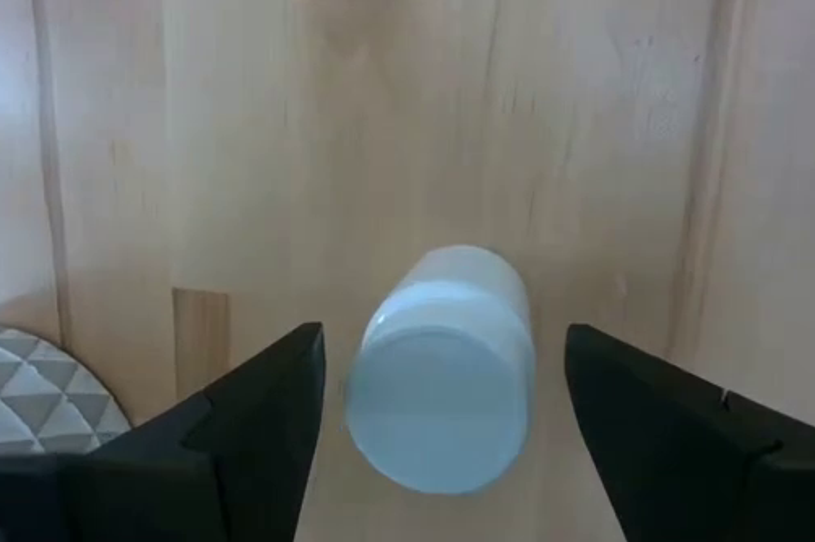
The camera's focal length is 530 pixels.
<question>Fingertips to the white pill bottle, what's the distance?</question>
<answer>0.8 cm</answer>
